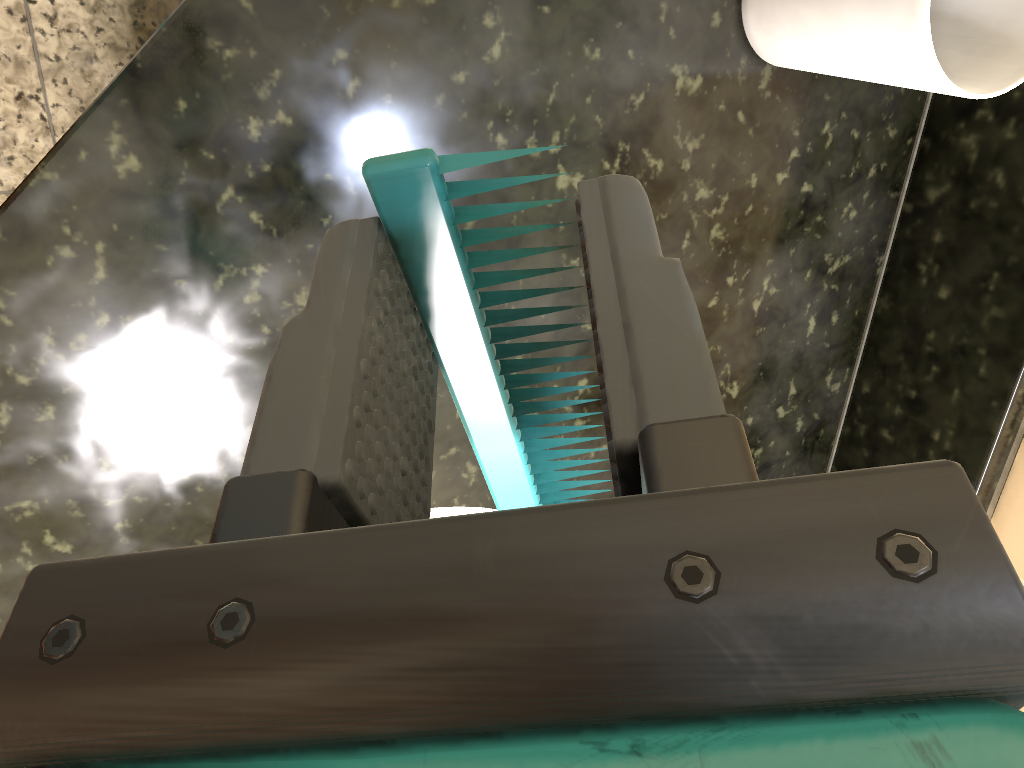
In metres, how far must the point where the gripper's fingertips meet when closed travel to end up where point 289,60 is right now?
0.169

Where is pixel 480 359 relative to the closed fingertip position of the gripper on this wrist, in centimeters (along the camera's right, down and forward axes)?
(-0.4, 1.4, 1.1)

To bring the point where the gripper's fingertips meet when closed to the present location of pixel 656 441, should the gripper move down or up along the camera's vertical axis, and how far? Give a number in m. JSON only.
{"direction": "down", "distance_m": 0.025}

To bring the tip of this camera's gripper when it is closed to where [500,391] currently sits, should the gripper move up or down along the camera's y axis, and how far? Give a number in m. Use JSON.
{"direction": "down", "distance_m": 0.020}

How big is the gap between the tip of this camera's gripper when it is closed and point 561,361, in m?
0.024

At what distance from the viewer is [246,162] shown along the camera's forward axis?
25.6cm

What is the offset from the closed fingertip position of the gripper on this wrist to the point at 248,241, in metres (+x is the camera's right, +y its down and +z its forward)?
(-0.097, -0.035, 0.137)

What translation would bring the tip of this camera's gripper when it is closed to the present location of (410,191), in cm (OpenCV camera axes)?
(-1.3, -1.1, -2.0)

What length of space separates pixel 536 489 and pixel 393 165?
99 mm

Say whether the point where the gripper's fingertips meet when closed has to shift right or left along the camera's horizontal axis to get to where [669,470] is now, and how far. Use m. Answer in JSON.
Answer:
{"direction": "right", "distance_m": 0.019}

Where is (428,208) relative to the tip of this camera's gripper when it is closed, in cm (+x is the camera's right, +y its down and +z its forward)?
(-1.1, -0.9, -1.8)

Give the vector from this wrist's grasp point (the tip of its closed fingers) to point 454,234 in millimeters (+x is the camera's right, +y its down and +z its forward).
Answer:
(-7, -6, -13)

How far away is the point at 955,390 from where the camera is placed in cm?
36.7

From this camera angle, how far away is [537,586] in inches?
2.51

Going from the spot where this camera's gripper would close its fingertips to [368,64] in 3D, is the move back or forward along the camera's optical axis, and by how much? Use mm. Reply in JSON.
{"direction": "forward", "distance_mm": 128}

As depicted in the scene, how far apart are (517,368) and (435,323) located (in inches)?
0.85

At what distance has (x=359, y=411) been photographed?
0.093m

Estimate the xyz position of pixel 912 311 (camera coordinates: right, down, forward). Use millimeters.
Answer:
(218, -40, 385)

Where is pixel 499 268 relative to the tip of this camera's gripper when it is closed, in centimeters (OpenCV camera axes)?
(-0.3, -3.2, 18.0)
